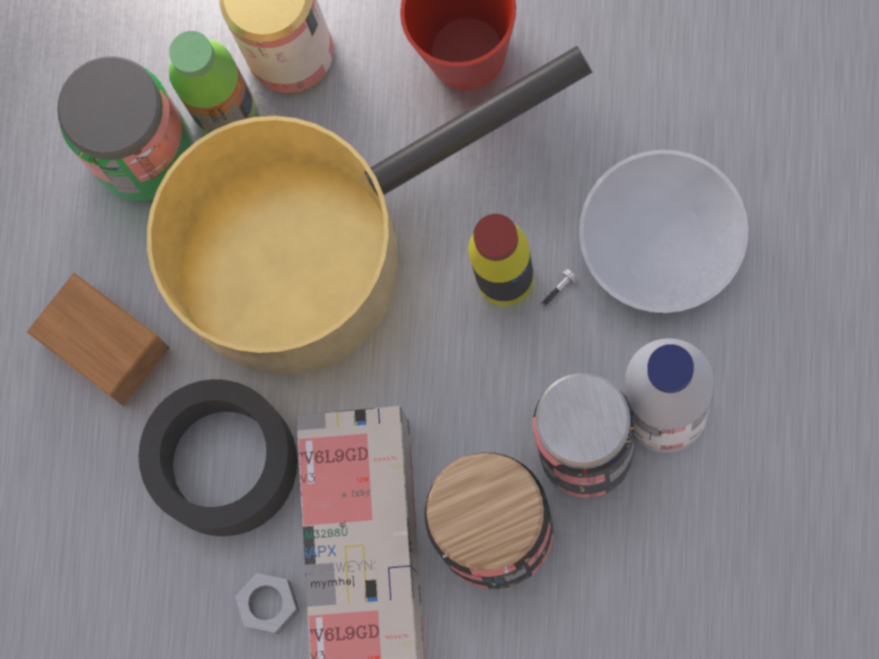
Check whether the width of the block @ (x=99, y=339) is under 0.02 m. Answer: No
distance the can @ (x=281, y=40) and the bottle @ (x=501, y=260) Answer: 0.22 m
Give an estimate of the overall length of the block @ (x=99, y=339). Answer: 0.09 m
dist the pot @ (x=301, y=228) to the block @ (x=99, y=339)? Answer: 0.17 m
